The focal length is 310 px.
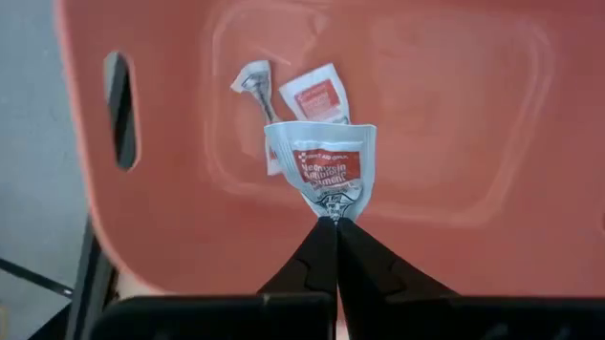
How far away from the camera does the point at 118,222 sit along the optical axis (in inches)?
5.01

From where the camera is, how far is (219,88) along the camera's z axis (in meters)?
0.17

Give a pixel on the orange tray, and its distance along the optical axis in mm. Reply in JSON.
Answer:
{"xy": [455, 123], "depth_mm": 162}

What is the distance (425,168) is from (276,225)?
3.54 inches

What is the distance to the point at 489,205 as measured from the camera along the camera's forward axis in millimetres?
175

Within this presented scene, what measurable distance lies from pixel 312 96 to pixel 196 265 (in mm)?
101

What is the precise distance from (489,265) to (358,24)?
0.14 m

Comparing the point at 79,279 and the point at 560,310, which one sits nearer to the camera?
the point at 560,310

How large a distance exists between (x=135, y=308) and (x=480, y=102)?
0.563 feet

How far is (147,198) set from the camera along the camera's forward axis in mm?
139

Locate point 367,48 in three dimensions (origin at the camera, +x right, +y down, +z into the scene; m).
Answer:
(0.032, -0.060, 0.153)

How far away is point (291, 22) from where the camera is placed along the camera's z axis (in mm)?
153

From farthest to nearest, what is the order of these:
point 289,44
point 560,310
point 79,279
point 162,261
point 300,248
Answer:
point 79,279 > point 289,44 > point 162,261 > point 300,248 > point 560,310

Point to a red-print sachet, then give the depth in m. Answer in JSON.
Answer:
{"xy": [321, 165], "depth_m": 0.109}

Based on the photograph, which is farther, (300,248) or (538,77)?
(538,77)

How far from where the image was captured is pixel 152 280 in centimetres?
13.1

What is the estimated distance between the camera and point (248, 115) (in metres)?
0.18

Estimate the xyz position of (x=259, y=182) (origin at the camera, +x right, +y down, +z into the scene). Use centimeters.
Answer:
(-2.6, 0.8, 18.7)

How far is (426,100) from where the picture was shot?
15.9 centimetres
